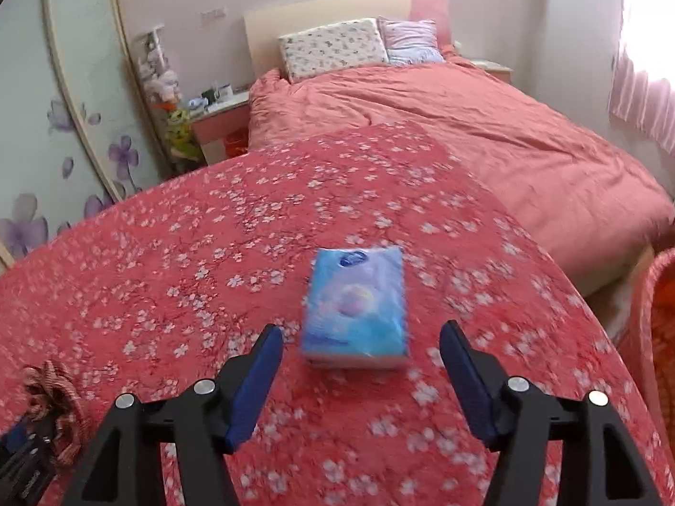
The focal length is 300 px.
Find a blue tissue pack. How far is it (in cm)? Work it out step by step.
Location: (356, 300)
Edge pixels: (306, 309), (404, 307)
Apparent size = √((404 - 306)² + (309 - 307)²) = 98 px
True size ≈ 4.9 cm
Distance from the camera = focal length · true size / apparent size = 300 · 4.9 / 98 = 15.0 cm
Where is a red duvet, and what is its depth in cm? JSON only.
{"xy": [587, 201], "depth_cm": 60.4}
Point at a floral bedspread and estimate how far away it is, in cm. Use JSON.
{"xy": [356, 467], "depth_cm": 11.1}
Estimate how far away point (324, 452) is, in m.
0.117
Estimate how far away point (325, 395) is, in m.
0.138
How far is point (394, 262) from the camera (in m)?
0.164
